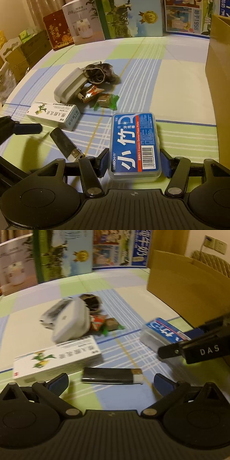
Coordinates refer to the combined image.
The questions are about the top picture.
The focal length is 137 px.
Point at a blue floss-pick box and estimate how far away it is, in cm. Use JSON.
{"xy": [135, 145], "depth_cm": 13.0}
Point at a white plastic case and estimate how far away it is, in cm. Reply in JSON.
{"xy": [70, 86], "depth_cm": 20.2}
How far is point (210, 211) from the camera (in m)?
0.04
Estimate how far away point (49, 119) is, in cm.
20.2
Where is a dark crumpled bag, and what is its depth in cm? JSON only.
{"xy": [102, 72], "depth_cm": 22.9}
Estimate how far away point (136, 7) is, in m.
0.31
